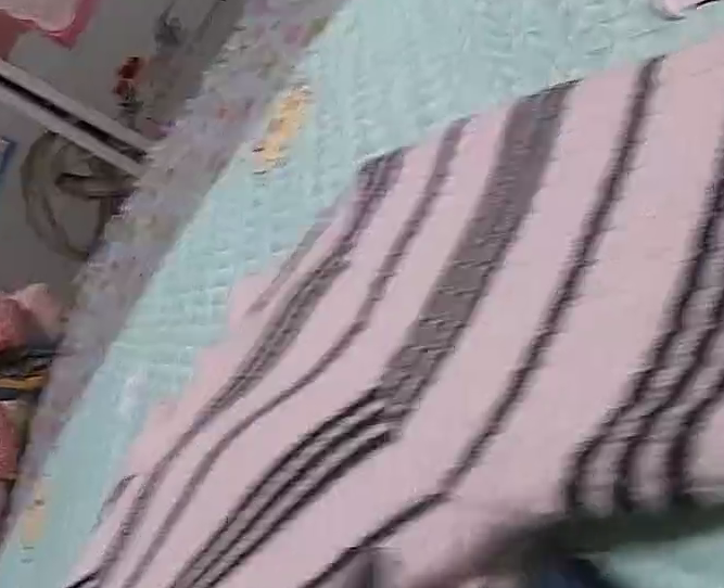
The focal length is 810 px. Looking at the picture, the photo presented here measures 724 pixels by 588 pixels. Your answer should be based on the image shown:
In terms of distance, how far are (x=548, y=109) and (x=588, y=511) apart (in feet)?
0.396

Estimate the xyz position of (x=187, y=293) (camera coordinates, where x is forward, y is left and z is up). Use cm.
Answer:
(60.4, 13.2, 0.2)

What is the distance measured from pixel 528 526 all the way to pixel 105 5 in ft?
7.579

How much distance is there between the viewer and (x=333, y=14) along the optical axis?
63.9 cm

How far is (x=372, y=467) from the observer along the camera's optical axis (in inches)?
7.91

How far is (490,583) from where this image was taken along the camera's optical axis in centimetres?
14.5

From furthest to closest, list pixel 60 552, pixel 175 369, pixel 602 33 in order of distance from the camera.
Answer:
1. pixel 60 552
2. pixel 175 369
3. pixel 602 33

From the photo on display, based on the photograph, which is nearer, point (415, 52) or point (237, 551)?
point (237, 551)

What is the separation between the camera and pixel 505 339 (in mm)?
177

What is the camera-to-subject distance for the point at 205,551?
28.0 centimetres

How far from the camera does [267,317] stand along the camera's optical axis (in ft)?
1.117

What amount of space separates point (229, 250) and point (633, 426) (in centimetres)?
44.0

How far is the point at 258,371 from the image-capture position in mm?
317

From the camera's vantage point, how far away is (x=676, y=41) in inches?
7.44

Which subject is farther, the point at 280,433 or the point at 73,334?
the point at 73,334

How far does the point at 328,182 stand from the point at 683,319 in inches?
11.65

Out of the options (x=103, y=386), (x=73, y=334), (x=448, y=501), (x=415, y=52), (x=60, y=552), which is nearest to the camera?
(x=448, y=501)

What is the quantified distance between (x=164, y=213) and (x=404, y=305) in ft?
2.550

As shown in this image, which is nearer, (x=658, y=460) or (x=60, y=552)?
(x=658, y=460)

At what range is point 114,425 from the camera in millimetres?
640

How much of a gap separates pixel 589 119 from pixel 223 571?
0.601 ft

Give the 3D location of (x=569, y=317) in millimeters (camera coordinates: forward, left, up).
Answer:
(160, -42, -4)

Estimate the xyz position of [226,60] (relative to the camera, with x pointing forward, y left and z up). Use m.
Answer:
(1.192, 0.212, 0.357)
